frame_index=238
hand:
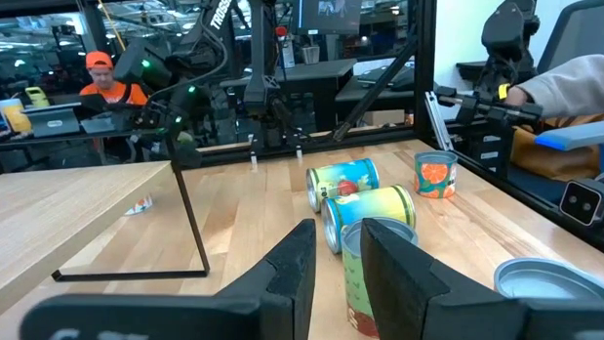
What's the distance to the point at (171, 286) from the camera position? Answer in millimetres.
366mm.
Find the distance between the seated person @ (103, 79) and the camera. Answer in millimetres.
2385mm.
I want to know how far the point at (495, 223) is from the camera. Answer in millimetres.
410mm.
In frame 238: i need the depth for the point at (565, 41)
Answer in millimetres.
1143mm.
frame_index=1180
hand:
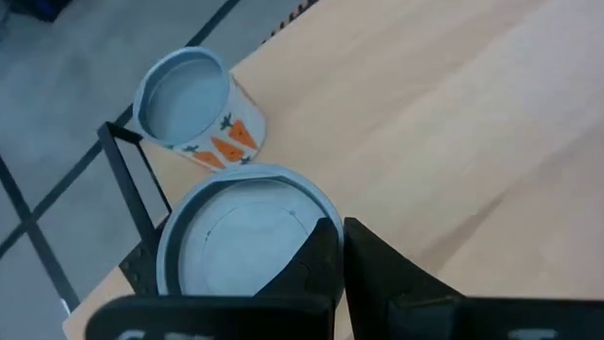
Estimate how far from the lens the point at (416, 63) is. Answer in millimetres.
212mm.
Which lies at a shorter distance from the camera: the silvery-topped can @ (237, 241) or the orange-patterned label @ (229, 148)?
The silvery-topped can.
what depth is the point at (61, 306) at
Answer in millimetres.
1395mm.
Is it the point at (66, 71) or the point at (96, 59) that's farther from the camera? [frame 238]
The point at (66, 71).
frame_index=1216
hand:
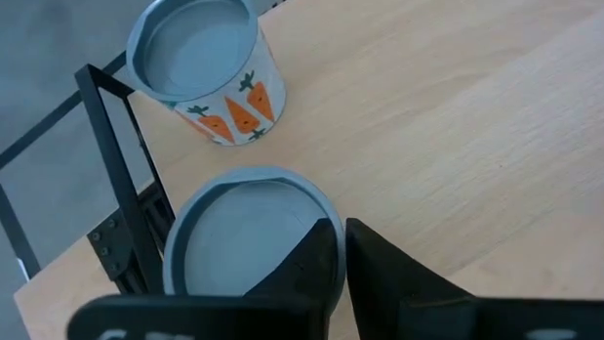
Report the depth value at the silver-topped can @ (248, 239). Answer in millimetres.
119mm.
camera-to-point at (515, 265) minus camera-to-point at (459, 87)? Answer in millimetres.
-29mm.
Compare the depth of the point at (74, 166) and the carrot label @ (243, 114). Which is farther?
The point at (74, 166).
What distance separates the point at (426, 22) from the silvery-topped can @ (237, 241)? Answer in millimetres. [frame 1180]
197mm.
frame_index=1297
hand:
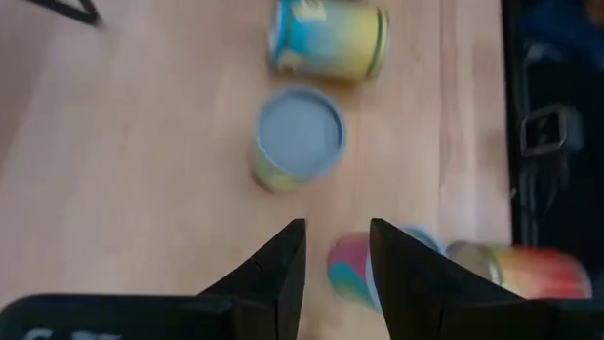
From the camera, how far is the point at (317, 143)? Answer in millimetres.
221mm.
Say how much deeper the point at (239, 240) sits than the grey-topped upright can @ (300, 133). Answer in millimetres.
48mm.
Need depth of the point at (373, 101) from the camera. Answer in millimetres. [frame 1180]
213mm.
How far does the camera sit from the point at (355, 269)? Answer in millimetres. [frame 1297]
220mm.
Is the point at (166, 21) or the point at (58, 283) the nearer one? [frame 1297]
The point at (58, 283).
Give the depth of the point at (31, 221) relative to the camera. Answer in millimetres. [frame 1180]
1602mm.
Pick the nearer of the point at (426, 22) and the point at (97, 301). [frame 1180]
The point at (426, 22).
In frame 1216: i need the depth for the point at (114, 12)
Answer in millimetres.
1610mm.
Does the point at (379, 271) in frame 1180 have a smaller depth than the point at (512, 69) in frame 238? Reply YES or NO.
YES.
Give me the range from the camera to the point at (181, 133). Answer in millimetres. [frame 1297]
278mm.
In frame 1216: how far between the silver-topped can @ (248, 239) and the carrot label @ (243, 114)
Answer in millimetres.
70mm.
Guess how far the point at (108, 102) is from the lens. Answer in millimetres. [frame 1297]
270mm.
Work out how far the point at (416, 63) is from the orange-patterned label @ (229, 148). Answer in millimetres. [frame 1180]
136mm.
